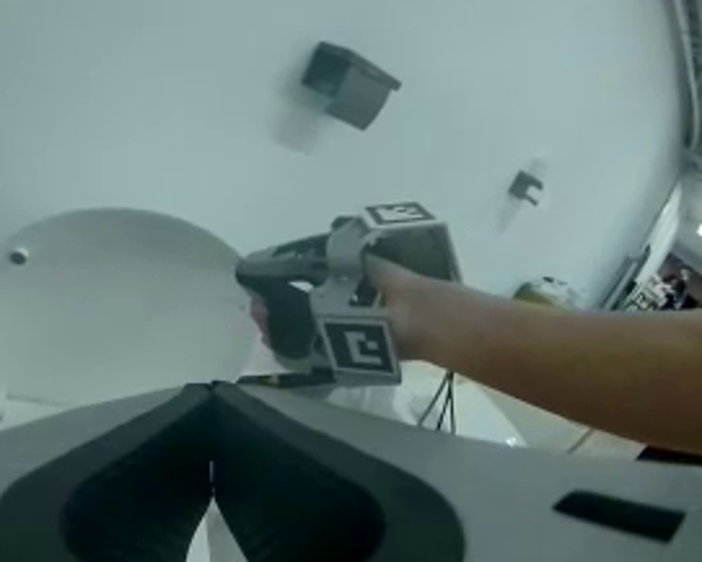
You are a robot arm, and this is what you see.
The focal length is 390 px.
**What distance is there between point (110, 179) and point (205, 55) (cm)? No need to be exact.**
~31 cm.

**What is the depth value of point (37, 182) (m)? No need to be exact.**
~0.55 m.

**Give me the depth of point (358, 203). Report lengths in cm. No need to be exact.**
~112 cm.

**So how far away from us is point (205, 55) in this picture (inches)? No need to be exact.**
~24 in.

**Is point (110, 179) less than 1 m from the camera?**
Yes.

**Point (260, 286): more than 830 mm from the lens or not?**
No.

